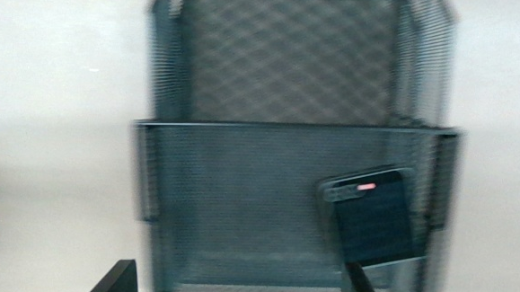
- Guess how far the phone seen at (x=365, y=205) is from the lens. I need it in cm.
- It's 29.0 centimeters away.
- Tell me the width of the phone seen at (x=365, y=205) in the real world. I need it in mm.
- Maybe 69 millimeters.
